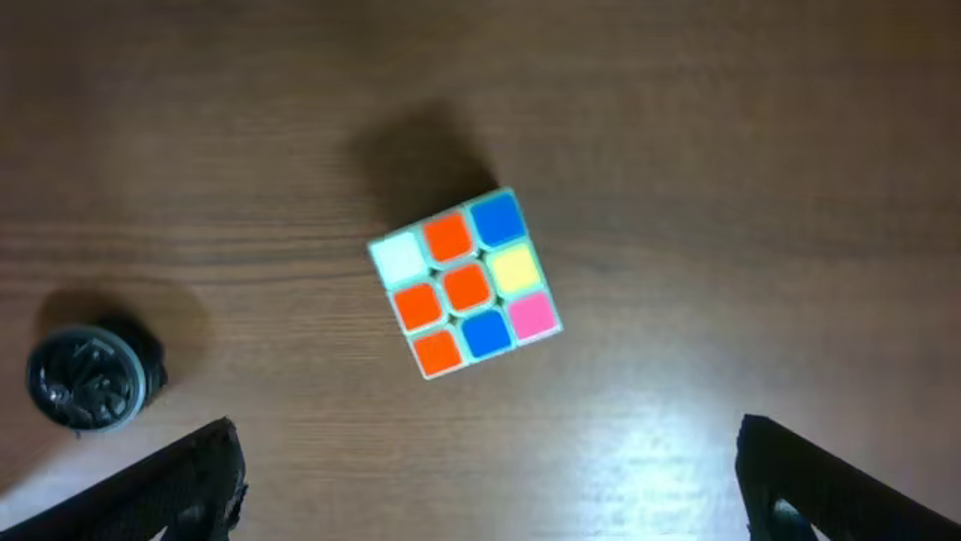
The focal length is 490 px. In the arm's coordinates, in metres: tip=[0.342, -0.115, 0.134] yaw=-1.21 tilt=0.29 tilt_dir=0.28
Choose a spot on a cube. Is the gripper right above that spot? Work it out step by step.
Cube: pixel (458, 265)
Spot straight below the gripper: (471, 330)
Gap right in the image ≈ -0.005 m
Gap up in the image ≈ 0.024 m
Image right, in the arm's axes = (cos(yaw), sin(yaw)) = (cos(-1.21), sin(-1.21)) = (0.353, -0.936)
Image up, in the arm's axes = (-sin(yaw), cos(yaw)) = (0.936, 0.353)
Move = gap right * image right + gap up * image up = -0.005 * (0.353, -0.936) + 0.024 * (0.936, 0.353) = (0.021, 0.013) m
New position = tip + move = (0.342, -0.115) + (0.021, 0.013) = (0.363, -0.102) m
Distance to move = sqrt(0.021^2 + 0.013^2) = 0.025 m
Lined up (within 0.02 m)? 0.025 >= 0.02, so no
